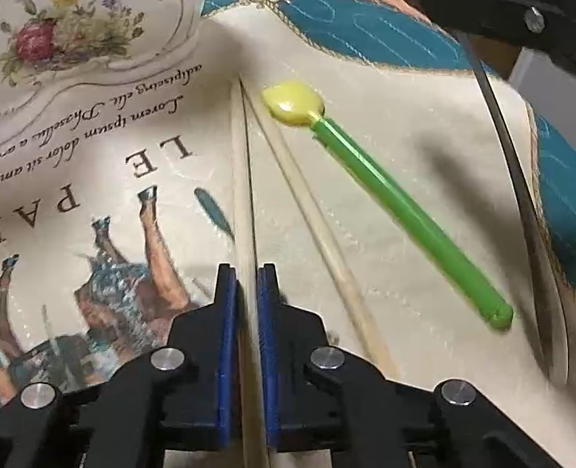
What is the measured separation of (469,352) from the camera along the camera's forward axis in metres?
0.126

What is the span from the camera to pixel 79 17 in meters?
0.133

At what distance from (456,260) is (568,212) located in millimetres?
72

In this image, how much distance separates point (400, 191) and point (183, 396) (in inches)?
4.26

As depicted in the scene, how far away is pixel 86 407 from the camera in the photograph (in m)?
0.071

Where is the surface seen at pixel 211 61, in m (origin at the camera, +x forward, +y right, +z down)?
(0.192, -0.037, -0.085)

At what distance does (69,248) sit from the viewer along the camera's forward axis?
0.134 meters

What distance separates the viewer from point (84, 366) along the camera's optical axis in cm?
11.4

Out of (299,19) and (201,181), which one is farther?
(299,19)

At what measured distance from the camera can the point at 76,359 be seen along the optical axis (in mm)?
114

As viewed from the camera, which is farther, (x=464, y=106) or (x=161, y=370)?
(x=464, y=106)

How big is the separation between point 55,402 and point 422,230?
126mm

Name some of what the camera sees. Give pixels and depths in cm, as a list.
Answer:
- thin metal utensil (529, 222): 15.4 cm
- green-handled yellow spoon (389, 201): 15.1 cm
- white floral two-pot ceramic holder (25, 5): 11.5 cm
- wooden chopstick (245, 175): 15.7 cm

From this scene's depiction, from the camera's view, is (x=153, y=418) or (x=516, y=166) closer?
(x=153, y=418)

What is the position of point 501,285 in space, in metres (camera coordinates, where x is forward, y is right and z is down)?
(0.139, 0.079, 0.021)

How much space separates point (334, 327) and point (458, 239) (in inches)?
2.32

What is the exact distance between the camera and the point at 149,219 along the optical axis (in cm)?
14.3

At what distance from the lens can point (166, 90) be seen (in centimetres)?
17.9
